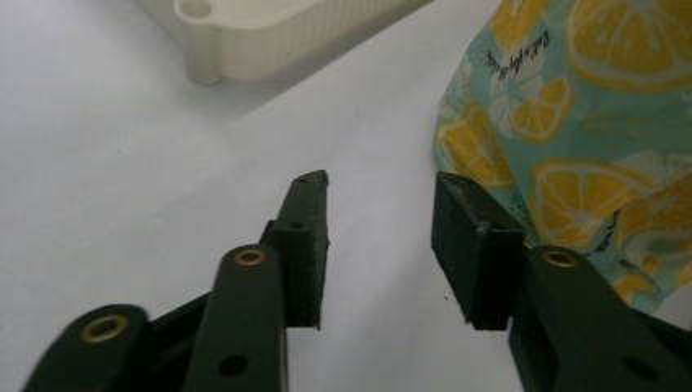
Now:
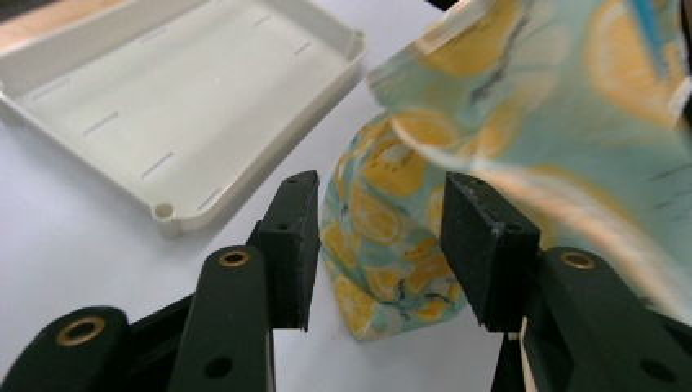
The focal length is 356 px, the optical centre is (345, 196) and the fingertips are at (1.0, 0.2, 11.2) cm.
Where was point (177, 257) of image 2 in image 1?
[211, 115]
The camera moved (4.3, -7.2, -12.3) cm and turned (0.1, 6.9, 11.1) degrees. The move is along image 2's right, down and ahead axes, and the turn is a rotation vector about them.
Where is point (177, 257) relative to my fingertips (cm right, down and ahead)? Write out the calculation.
Match in image 1: (211, 115)
Lens distortion: small
Without the rotation = (211, 115) rotated by (-0.1, -6.9, -11.1) degrees = (146, 144)
Shift in y = 144 − 257 = -113 px
Pixels from centre = 144 − 196 = -52 px
Depth = (focal length × move down − pixels from centre × move ahead) / shift = (356 × (-7.2) − (-52) × (-12.3)) / (-113) = (-2563.2 − 639.6) / (-113) = -3202.8 / (-113) = 28.3 cm
Right of the camera ≈ -13.5 cm
Down from the camera ≈ 4.9 cm
From the fingertips = (right, down, depth) − fingertips = (-13.5, 4.9, 28.3) − (1.0, 0.2, 11.2) = (-14.5, 4.7, 17.1) cm
Would the fingertips close on that exact spot? no
